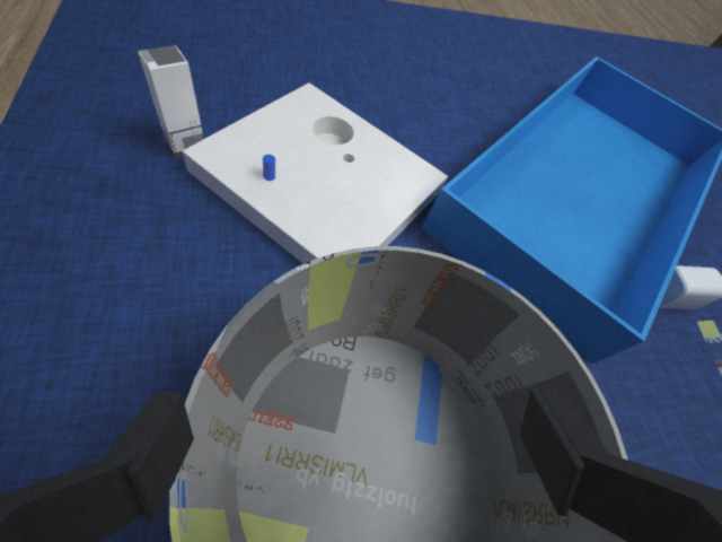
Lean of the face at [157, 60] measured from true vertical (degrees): 89
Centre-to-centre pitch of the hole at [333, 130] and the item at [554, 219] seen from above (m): 0.24
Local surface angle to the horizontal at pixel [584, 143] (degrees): 0
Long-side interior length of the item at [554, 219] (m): 0.31
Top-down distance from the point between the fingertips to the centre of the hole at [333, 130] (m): 0.24
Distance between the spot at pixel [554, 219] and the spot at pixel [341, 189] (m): 0.19
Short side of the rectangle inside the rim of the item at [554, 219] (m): 0.15
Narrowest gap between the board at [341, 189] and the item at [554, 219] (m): 0.01
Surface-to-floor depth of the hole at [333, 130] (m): 0.02
